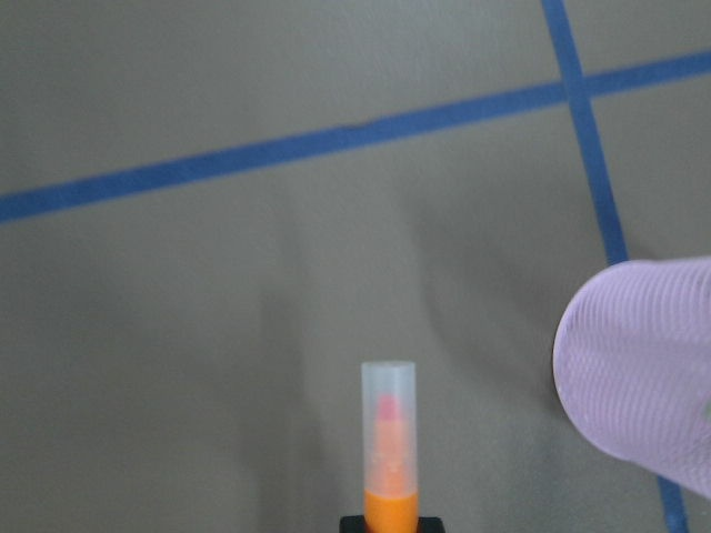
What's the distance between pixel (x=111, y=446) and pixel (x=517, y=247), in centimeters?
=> 18 cm
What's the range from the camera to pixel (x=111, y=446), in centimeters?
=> 20 cm
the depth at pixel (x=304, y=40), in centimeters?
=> 21 cm
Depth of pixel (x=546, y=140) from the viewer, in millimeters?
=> 220 mm
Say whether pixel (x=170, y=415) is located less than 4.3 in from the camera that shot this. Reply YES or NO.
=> NO
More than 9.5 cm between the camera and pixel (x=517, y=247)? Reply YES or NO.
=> YES
